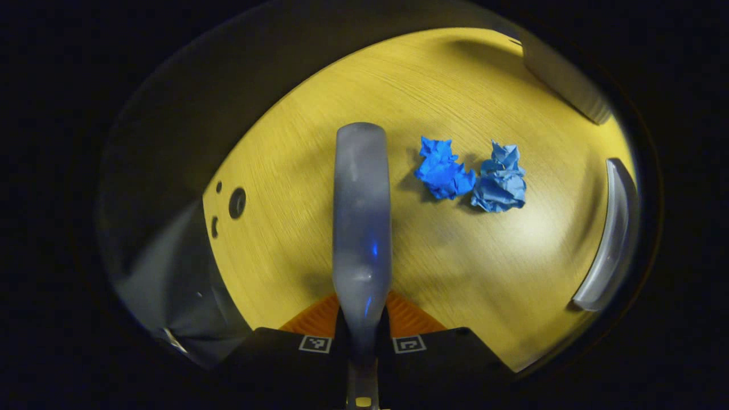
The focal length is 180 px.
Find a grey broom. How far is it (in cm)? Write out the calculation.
Position in the image: (361, 228)
Edges: (332, 266), (391, 266)
Size in pixels = 391 - 332 = 59 px
Real size ≈ 3.3 cm
Distance = focal length × real size / size in pixels = 180 × 3.3 / 59 = 10.1 cm
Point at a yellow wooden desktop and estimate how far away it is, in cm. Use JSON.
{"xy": [296, 171], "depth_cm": 19.1}
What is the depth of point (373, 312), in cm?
8.9
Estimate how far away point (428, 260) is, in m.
0.127
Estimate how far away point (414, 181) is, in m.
0.141
